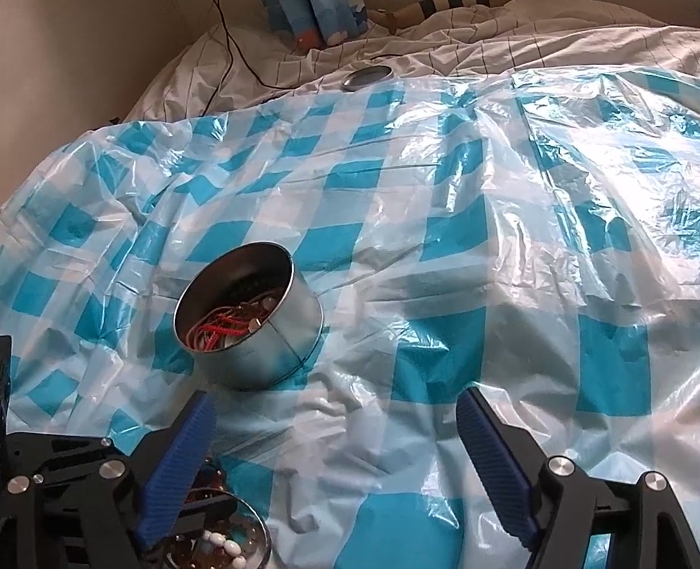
> Which lies at a shorter distance from the camera: point [361, 69] or point [98, 565]?
[A] point [98, 565]
[B] point [361, 69]
A
> Need to know the nearer one: point [262, 152] or point [537, 270].
[A] point [262, 152]
[B] point [537, 270]
B
> From the camera's point of view, is point [125, 99] or point [295, 424] farther away?
[A] point [125, 99]
[B] point [295, 424]
A
> How far is point [385, 462] from where the picture was taken?
[A] 38.4 cm
[B] 83.6 cm
[C] 17.6 cm
[D] 181.9 cm
C
> Estimate the distance that separates point [537, 270] and point [98, 565].
[A] 6.7 cm
[B] 12.5 cm
[C] 23.6 cm
C
> how far is it point [385, 462] to point [262, 152]
[A] 46.7 cm
[B] 9.7 cm
[C] 21.3 cm
A
